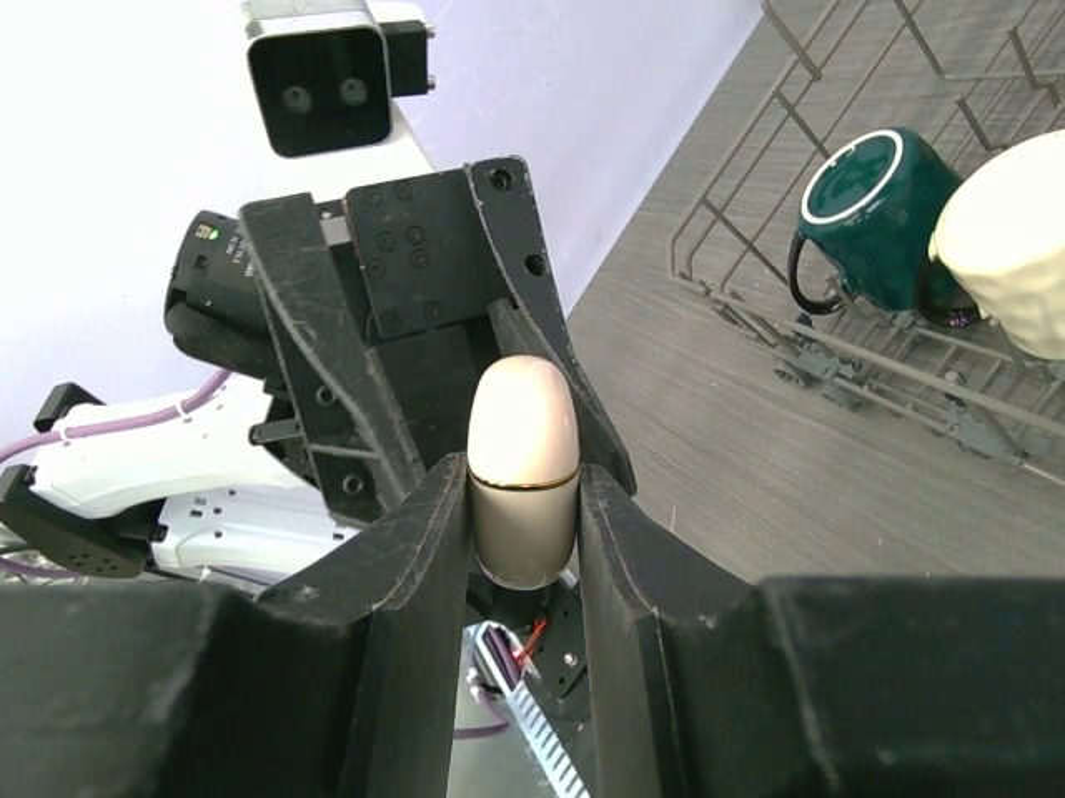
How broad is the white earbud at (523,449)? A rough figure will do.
Roughly 0.02 meters
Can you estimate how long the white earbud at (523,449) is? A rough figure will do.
Roughly 0.05 meters
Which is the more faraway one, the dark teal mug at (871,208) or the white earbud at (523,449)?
The dark teal mug
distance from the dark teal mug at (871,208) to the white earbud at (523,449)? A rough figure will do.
Roughly 0.34 meters
